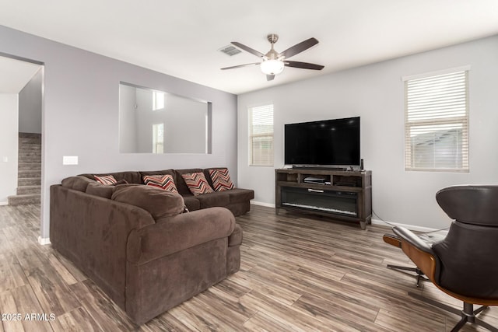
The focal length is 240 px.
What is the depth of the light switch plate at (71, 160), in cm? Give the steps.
Endpoints: (62, 160), (78, 160)
Physical size ≈ 21.9 cm
Apparent size = 78 - 62 = 16 px
Depth = focal length * physical size / apparent size = 240 * 21.9 / 16 = 328.5 cm
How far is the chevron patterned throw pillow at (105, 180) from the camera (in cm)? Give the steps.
Endpoints: (95, 180), (116, 180)
Physical size ≈ 29.7 cm
Apparent size = 116 - 95 = 21 px
Depth = focal length * physical size / apparent size = 240 * 29.7 / 21 = 339.4 cm
